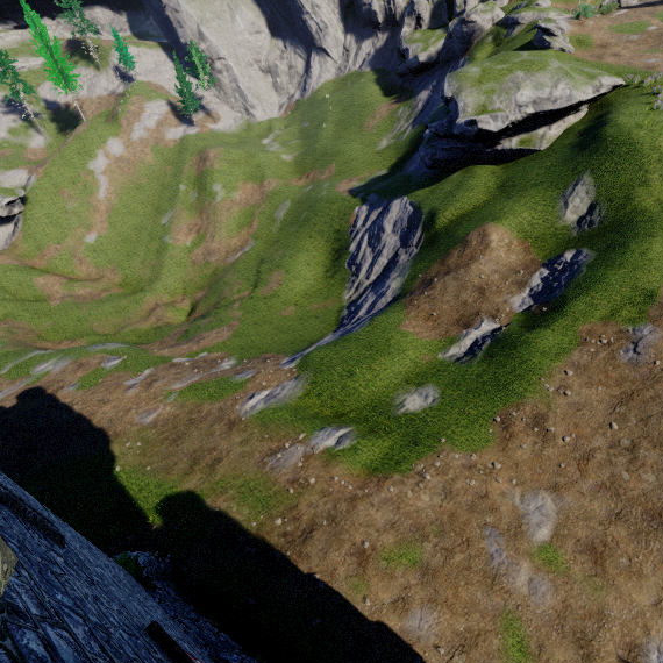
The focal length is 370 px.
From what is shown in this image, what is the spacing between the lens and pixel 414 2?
188ft

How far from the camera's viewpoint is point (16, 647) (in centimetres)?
243

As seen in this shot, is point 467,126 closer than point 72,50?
Yes

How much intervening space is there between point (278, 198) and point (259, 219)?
4272mm

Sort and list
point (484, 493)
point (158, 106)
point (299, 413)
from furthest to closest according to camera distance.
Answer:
point (158, 106), point (299, 413), point (484, 493)

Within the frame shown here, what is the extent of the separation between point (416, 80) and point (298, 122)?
879 inches

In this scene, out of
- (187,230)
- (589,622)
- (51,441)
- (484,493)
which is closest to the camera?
(589,622)

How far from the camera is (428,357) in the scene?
23353 mm

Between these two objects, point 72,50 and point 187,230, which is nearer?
point 187,230

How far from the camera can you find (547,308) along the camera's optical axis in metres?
21.7

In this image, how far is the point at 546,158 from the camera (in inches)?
1167

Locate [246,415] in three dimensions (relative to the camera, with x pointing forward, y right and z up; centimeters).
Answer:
(2340, -540, -537)

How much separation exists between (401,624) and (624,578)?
769 centimetres

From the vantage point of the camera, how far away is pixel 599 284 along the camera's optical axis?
2049 cm

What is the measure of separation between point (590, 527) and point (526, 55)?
37060 mm

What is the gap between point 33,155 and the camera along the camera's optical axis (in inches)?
2600

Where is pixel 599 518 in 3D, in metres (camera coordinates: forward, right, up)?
(13.68, 10.08, -7.04)

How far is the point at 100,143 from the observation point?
63.0 meters

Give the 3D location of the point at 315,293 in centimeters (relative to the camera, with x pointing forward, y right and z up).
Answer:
(4136, -173, 410)

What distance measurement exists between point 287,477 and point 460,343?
43.1 feet

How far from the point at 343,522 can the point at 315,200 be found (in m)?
43.1

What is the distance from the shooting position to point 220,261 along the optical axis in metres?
53.0

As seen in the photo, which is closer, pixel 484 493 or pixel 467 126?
pixel 484 493
